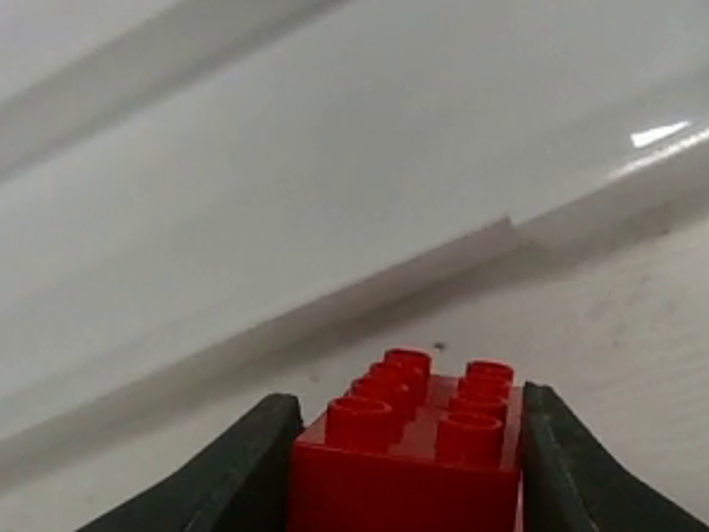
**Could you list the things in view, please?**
In view are a studded red toy brick, two dark gripper fingers, a pale surface and a smooth whitish object with a raised edge.

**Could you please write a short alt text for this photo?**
A red toy brick held between two dark gripper fingers above a pale surface.

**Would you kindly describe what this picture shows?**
Two dark gripper fingers hold a red studded toy brick near the bottom of the view, with a pale surface and a smooth, shiny whitish object behind it.

**Looking at this photo, is the spot at pixel (681, 29) or the spot at pixel (664, 528) farther from where the picture was taken? Format: JSON**
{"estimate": "spot at pixel (681, 29)"}

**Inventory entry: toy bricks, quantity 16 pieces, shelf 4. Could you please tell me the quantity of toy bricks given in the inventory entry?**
The entry gives a quantity of 16 pieces.

